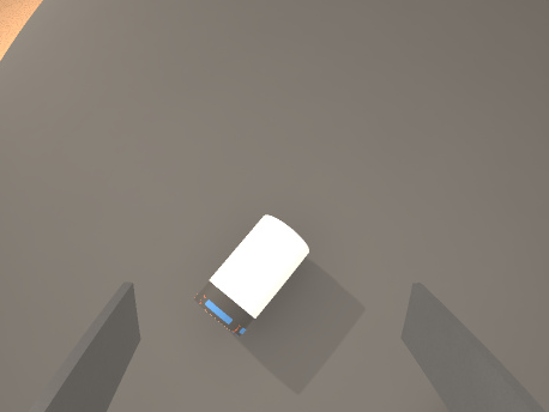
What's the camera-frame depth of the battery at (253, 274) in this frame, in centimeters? That's 17.1cm.
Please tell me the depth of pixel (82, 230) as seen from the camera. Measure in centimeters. 22.8cm.
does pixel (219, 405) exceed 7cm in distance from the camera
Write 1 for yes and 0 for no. 1
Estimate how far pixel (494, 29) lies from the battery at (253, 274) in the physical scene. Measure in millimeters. 360mm or so.
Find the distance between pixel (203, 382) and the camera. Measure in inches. 7.0in.
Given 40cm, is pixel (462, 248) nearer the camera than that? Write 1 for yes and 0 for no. 1
